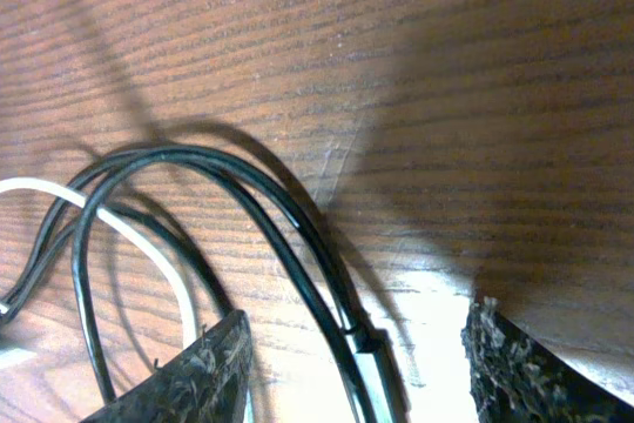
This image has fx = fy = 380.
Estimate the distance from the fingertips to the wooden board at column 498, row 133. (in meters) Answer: 0.06 m
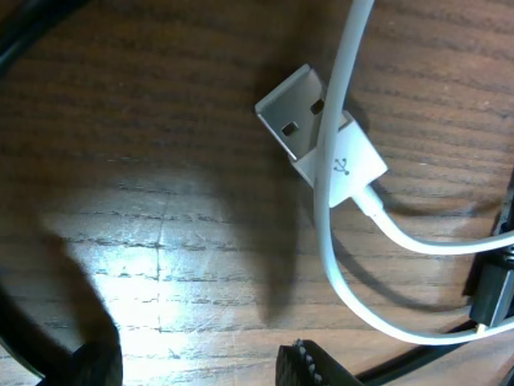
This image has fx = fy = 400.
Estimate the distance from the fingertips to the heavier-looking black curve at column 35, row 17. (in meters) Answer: 0.08 m
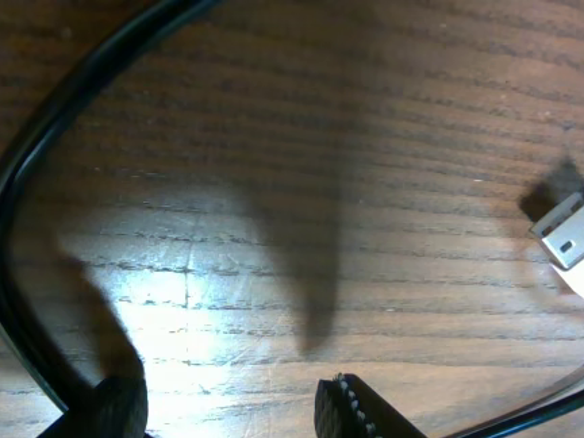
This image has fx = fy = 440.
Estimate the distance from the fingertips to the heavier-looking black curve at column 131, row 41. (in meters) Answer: 0.07 m
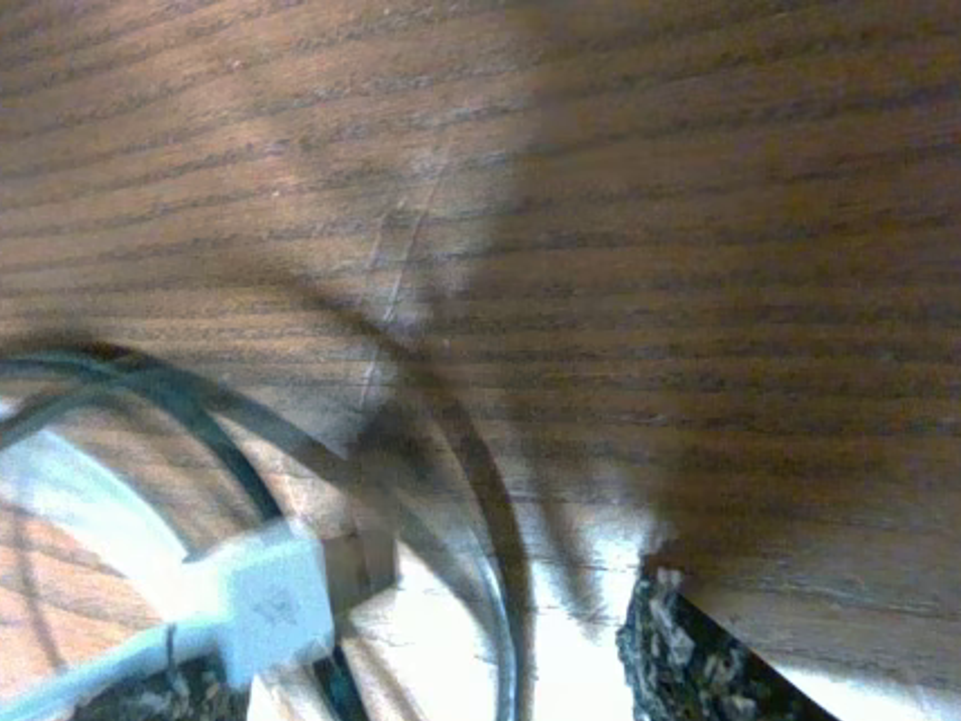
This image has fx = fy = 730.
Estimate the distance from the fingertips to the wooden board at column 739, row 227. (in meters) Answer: 0.07 m
